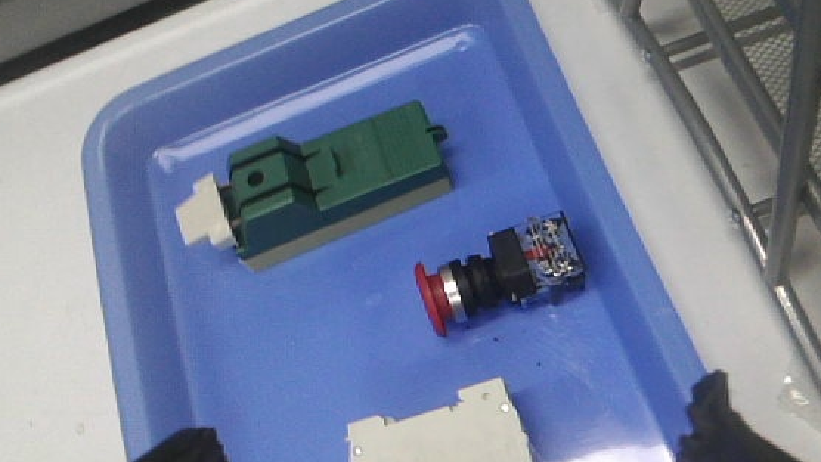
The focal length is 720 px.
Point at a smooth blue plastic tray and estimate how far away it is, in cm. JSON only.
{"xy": [293, 350], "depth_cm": 37.5}
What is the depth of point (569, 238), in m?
0.33
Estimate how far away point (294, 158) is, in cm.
36.6
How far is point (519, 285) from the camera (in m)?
0.33
